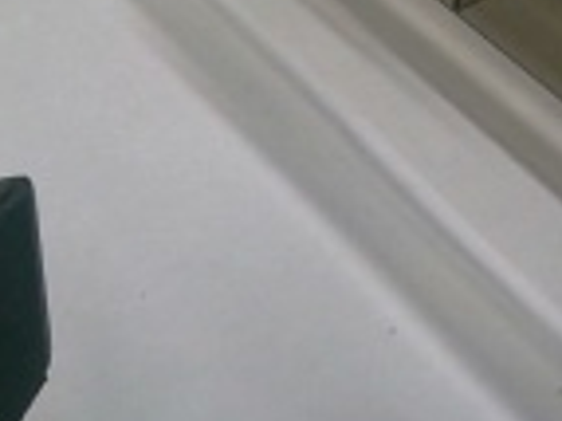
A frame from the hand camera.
Q1. Depth reading at the point at (96, 108)?
A1. Roughly 17.0 centimeters

Q2. distance camera the point at (375, 9)
A2. Roughly 19.5 centimeters

Q3. Estimate depth: the point at (265, 348).
A3. Roughly 14.0 centimeters

Q4. How far do you reckon the point at (155, 415) is from the point at (375, 9)?
A4. Roughly 10.7 centimeters

